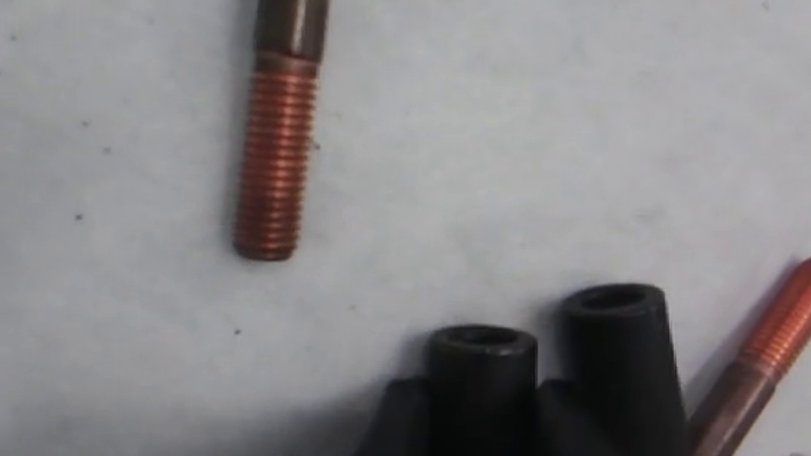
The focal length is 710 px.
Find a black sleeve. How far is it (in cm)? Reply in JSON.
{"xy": [480, 447], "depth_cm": 10.5}
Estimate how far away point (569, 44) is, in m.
0.123
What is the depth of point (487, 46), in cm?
11.7
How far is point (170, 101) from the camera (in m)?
0.101
